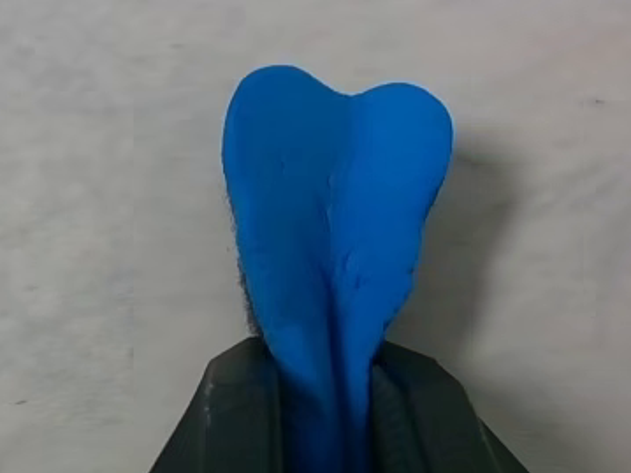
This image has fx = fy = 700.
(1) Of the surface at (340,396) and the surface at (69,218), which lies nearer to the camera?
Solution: the surface at (340,396)
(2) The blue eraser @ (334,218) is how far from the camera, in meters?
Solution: about 0.10 meters
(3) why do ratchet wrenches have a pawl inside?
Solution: The pawl lets the wrench drive in one direction and slip freely in the other.
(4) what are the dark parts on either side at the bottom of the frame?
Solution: They are the fingers of the gripper.
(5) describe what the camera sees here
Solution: A soft-looking blue object is pinched between two dark gripper fingers above a whitish, smudged surface.
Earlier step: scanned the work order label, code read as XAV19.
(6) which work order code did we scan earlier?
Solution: XAV19
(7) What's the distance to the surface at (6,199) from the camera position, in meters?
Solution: about 0.13 meters
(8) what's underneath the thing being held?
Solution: A pale, whitish surface with faint smudges is underneath it.
